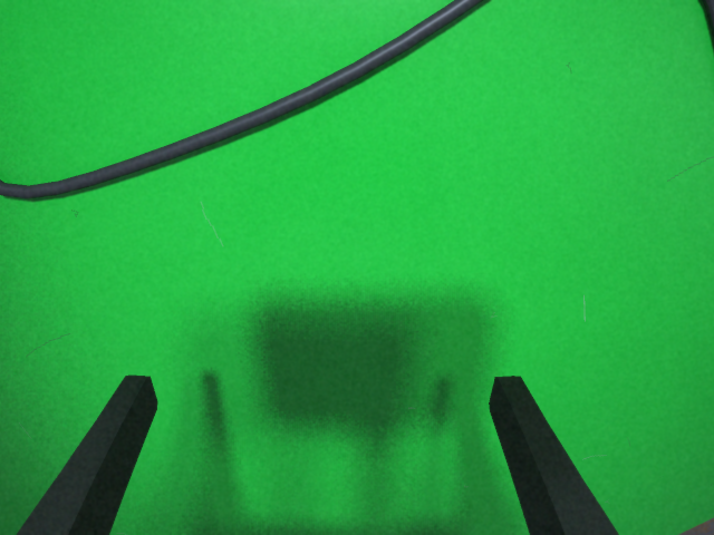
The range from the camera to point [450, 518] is 0.221 meters.
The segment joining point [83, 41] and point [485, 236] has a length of 0.148 meters.
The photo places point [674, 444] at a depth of 0.206 meters.
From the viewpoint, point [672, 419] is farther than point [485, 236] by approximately 0.044 meters.
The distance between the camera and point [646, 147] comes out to 0.138 meters.
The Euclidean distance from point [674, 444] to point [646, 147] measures 0.172 meters.
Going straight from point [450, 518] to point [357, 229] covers 0.169 meters.
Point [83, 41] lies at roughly 0.120 meters from the camera.
